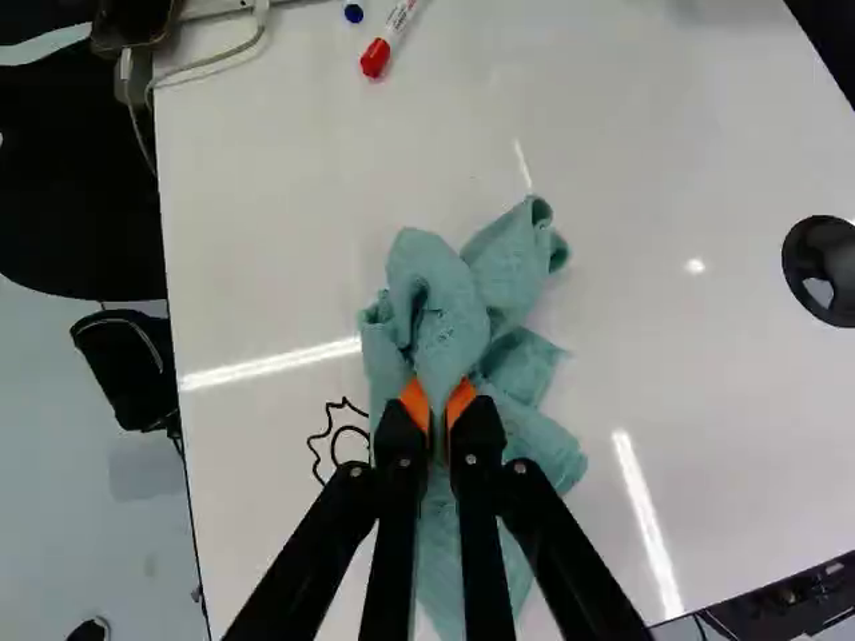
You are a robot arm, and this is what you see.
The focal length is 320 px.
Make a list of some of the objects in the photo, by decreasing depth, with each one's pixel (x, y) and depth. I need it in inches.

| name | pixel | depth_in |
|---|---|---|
| white charging cable | [126, 56] | 10.4 |
| red marker | [377, 56] | 10.4 |

